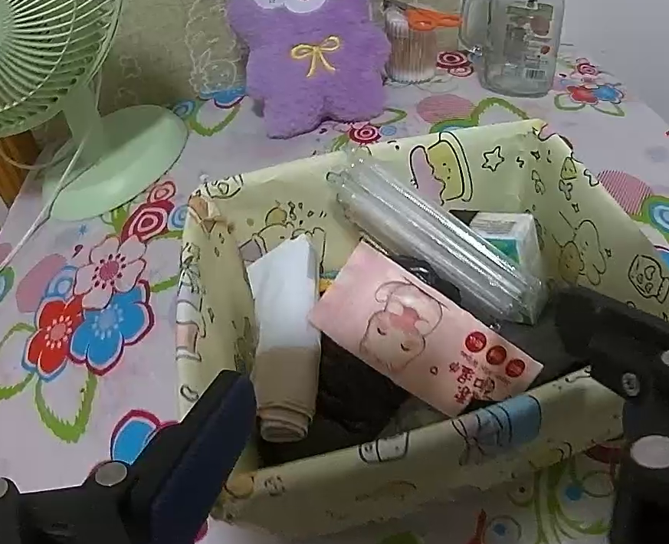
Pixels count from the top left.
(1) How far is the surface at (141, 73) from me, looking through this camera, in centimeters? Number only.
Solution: 48.6
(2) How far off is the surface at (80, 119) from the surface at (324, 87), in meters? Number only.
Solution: 0.237
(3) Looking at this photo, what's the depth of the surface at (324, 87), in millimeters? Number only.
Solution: 395
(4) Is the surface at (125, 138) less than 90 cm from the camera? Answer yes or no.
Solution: yes
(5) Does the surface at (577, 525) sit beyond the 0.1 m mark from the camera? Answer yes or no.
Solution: yes
